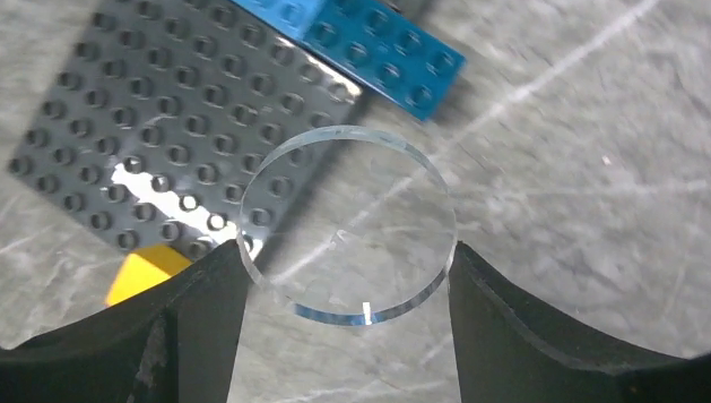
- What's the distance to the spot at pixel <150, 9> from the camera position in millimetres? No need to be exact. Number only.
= 225
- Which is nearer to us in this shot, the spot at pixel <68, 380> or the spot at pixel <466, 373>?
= spot at pixel <68, 380>
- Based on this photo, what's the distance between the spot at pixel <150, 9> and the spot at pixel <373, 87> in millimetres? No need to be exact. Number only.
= 111
